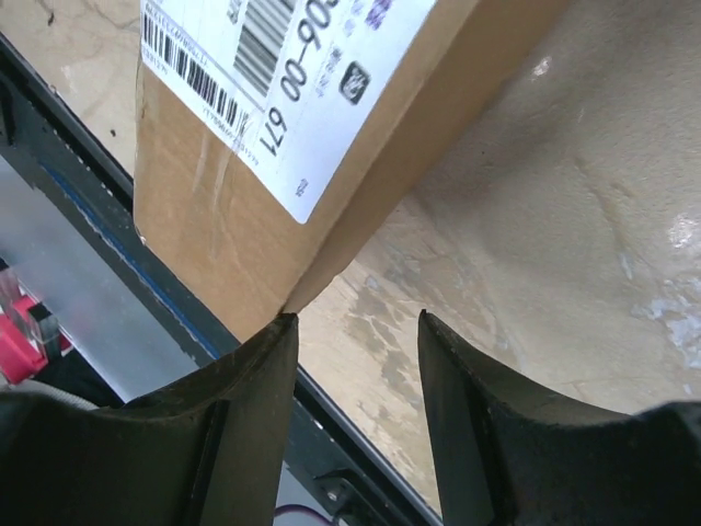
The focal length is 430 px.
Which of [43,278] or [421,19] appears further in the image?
[43,278]

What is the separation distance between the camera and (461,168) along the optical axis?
0.155m

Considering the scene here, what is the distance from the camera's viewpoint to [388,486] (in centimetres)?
34.2

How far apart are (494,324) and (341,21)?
0.145 meters

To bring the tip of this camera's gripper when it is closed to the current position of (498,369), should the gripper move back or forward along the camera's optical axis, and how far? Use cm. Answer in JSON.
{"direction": "back", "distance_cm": 5.7}

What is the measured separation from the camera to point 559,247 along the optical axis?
150 mm

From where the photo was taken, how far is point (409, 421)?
0.880 ft

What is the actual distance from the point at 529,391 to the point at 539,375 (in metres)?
0.119

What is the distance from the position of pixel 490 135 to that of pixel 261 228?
0.081 m

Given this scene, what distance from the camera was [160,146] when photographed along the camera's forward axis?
0.130 m

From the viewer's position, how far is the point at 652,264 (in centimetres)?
13.4

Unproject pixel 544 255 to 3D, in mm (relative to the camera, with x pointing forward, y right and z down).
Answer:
(155, 67, -5)

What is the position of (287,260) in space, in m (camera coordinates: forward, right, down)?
(0.120, -0.020, -0.003)

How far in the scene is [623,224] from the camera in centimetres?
13.3

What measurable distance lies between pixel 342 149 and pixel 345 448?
305 millimetres

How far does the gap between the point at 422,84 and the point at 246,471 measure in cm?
7.9

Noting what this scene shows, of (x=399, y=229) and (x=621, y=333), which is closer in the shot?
(x=621, y=333)

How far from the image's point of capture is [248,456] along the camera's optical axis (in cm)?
8.6

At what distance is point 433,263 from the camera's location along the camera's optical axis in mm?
188

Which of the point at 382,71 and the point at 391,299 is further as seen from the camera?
the point at 391,299

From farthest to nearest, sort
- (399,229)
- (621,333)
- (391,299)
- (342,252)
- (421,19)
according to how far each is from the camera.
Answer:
(391,299) > (399,229) > (621,333) > (342,252) > (421,19)

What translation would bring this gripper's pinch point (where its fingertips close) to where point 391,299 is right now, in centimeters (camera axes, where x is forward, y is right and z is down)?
(6.7, 1.8, -0.3)

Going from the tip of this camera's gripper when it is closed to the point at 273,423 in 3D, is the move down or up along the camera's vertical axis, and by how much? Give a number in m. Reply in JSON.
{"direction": "down", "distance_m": 0.021}

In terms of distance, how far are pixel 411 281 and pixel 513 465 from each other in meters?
0.146

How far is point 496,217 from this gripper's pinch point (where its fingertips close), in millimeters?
64

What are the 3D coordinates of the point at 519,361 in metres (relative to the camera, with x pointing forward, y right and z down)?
(0.188, 0.070, 0.040)

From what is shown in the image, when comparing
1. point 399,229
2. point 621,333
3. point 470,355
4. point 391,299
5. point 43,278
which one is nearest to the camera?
point 470,355
